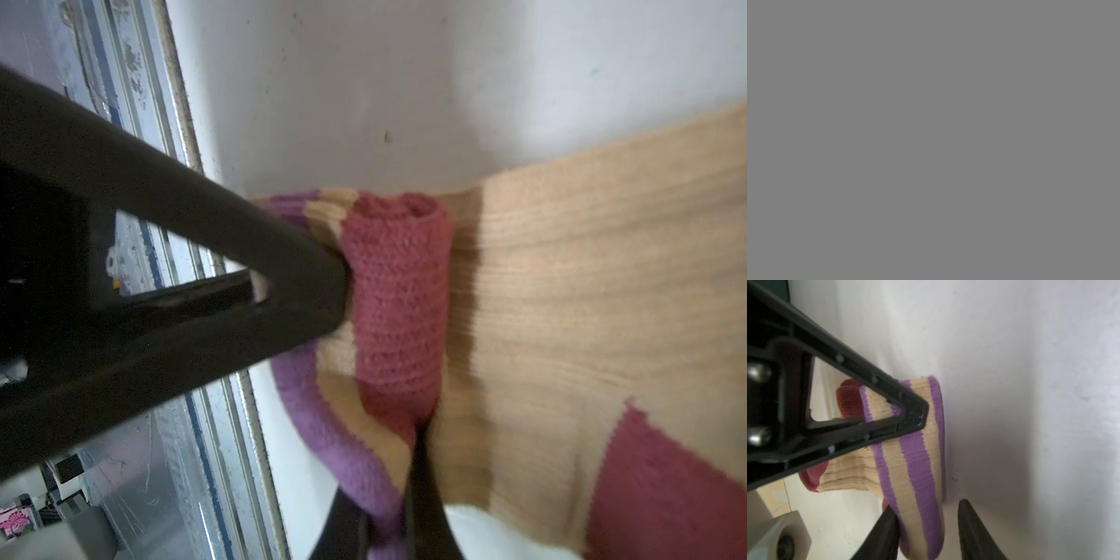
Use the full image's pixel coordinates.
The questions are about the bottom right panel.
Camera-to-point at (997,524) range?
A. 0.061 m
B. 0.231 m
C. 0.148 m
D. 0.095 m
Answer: D.
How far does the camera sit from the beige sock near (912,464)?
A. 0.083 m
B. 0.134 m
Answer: A.
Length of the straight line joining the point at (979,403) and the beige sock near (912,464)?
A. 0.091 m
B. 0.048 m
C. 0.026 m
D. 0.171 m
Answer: B.
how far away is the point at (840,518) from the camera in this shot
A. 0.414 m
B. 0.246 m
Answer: B.
